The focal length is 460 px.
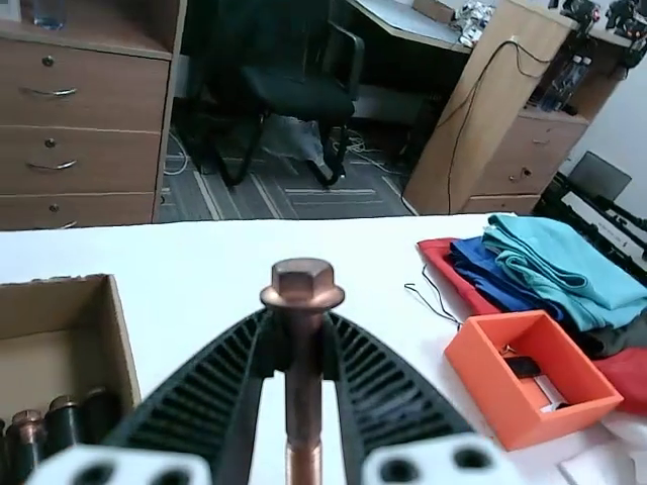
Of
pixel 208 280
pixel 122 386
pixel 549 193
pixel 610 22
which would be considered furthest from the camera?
pixel 549 193

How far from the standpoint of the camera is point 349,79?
2.03 meters

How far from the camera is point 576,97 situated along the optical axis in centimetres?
206.4

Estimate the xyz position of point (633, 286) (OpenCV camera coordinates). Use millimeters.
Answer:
(359, 52, 530)

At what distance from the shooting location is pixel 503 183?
2112mm

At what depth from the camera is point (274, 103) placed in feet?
5.74

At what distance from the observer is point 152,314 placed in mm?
380

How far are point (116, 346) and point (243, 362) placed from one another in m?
0.24

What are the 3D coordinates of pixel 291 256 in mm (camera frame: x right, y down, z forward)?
(-35, 16, 496)

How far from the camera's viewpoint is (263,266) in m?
0.47

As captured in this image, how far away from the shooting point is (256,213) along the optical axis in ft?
6.01

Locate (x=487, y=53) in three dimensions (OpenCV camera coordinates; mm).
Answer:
(688, -794, 1925)

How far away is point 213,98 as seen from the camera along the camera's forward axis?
2.16 metres

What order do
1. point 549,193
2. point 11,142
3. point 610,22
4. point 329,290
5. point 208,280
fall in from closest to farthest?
1. point 329,290
2. point 208,280
3. point 11,142
4. point 610,22
5. point 549,193

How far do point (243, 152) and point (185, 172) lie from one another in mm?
344

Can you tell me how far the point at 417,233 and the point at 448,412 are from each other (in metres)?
0.54

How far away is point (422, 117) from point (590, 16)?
0.93 meters

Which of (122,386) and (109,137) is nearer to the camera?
(122,386)

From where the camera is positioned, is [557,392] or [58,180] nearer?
[557,392]

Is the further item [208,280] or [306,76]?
[306,76]

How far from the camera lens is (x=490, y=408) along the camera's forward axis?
39.6cm

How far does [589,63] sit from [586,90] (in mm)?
188

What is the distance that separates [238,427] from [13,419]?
0.25m
